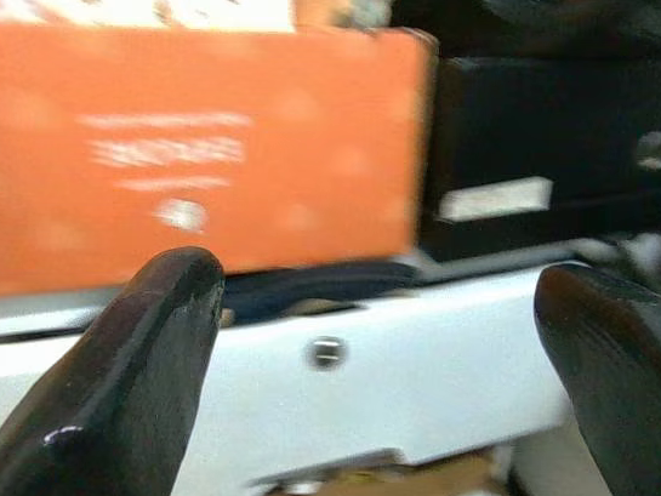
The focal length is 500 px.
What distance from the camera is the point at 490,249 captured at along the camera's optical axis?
33.9 cm

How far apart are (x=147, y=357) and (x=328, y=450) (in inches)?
13.35

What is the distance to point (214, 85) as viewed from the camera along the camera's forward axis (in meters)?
0.263

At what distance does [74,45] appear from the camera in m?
0.243

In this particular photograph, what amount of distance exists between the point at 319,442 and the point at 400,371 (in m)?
0.082

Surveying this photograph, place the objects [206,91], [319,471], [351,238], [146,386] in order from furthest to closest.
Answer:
1. [319,471]
2. [351,238]
3. [206,91]
4. [146,386]

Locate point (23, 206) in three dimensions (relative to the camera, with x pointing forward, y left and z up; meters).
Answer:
(0.270, 0.163, 0.022)

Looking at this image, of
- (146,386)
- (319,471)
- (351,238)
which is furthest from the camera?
(319,471)

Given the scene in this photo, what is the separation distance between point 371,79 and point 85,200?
17.2cm

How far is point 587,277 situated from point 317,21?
9.47 inches

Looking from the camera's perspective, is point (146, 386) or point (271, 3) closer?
point (146, 386)

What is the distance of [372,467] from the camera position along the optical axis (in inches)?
16.63

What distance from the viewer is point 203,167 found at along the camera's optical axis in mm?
279

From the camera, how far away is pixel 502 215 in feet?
1.074

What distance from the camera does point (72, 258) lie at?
287 mm

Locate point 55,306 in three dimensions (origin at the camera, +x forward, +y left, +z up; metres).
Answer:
(0.305, 0.166, -0.035)

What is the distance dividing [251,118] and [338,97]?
5.0 centimetres

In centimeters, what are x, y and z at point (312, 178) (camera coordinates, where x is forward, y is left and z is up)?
(29.6, 1.1, 4.1)

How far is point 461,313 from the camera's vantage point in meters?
0.341

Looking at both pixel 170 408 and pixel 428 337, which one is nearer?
pixel 170 408

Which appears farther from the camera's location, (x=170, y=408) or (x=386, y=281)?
(x=386, y=281)

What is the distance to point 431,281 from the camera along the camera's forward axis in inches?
13.71

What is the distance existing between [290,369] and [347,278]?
7.3 cm
